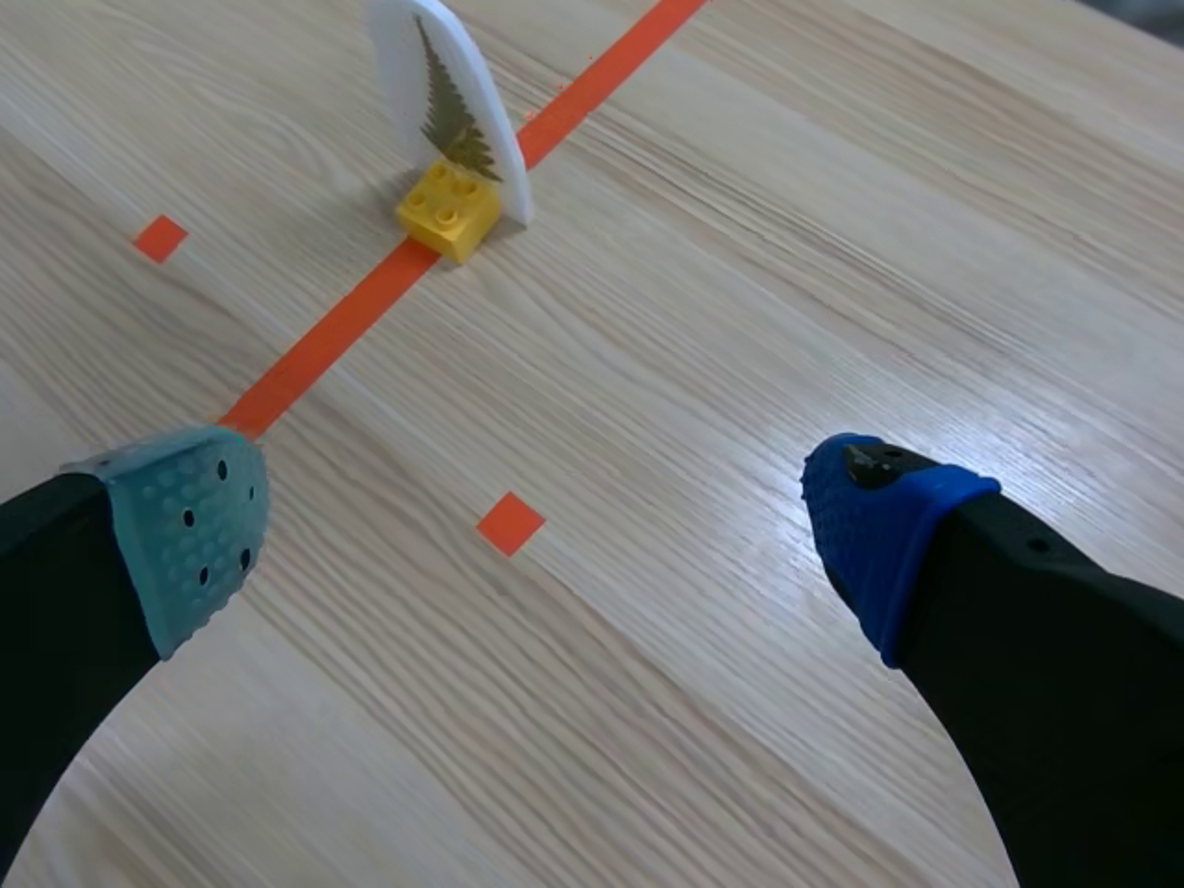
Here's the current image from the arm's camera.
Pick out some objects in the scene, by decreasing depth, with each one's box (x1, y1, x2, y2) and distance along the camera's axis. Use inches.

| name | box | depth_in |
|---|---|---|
| yellow toy brick | [396, 161, 501, 263] | 12.1 |
| white board with tree | [370, 0, 533, 224] | 10.7 |

